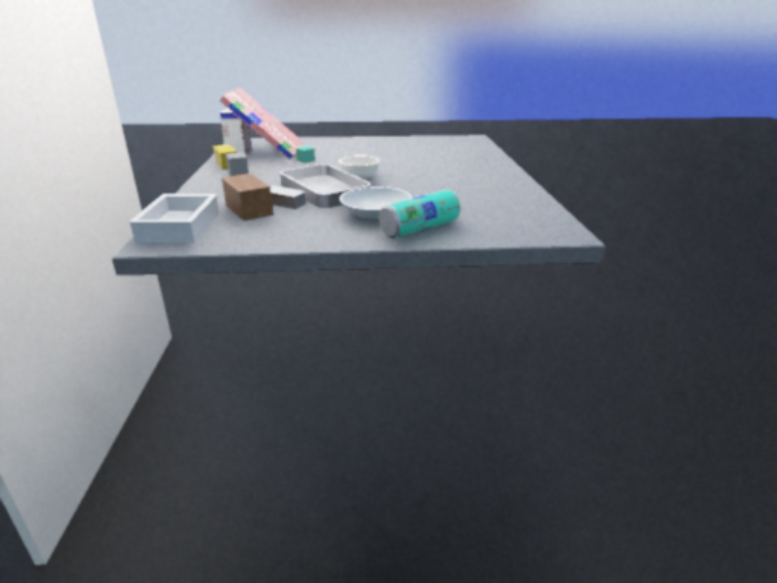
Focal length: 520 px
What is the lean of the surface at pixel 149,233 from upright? 0 deg.
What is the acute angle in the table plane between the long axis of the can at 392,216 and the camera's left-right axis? 37 deg.
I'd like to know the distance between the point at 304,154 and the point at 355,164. 15.4 cm.
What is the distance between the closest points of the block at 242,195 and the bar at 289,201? 0.9 cm.
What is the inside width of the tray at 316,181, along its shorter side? 10.4 cm.
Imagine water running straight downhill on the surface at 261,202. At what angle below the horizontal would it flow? 90 deg.
